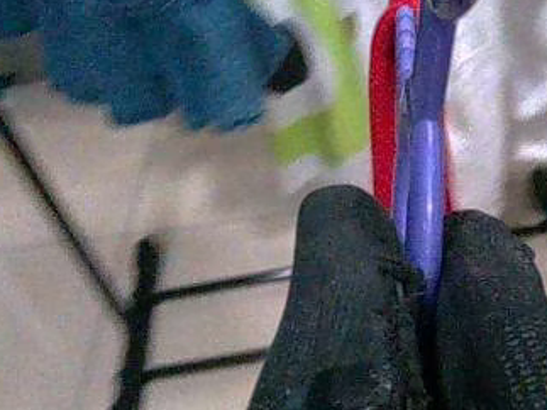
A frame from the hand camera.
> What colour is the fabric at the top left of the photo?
Dark blue or teal
> How far is point (298, 100) from me, looking through this camera?
That's 0.755 meters.
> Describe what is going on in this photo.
Two dark gripper fingers point up into the view, with a purple plastic item that looks like a hanger between them. Behind them are a thin black metal frame and some blurry hanging fabric, with a pale floor below.
> Is the clothes rack @ (138, 300) more remote from the camera than point (502, 365)?
Yep.
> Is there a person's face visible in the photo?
No, there isn't.
